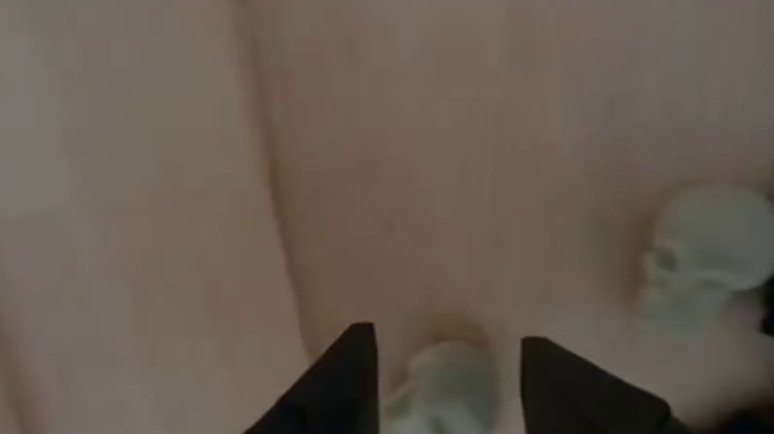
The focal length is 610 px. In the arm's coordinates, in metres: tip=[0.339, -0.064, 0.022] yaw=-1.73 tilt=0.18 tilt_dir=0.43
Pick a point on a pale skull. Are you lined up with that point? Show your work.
Pale skull: at (722, 233)
Going straight down, the gripper lands at: (482, 324)
Gap right in the image ≈ 0.044 m
Gap up in the image ≈ 0.023 m
Image right, in the arm's axes = (cos(yaw), sin(yaw)) = (cos(-1.73), sin(-1.73)) = (-0.159, -0.987)
Image up, in the arm's axes = (-sin(yaw), cos(yaw)) = (0.987, -0.159)
Move = gap right × image right + gap up × image up = 0.044 × (-0.159, -0.987) + 0.023 × (0.987, -0.159) = (0.016, -0.047) m
New position = tip + move = (0.339, -0.064) + (0.016, -0.047) = (0.355, -0.111) m
Length of the move = √(0.016² + (-0.047)²) = 0.050 m
Lined up (within 0.02 m)? 0.050 ≥ 0.02, so no
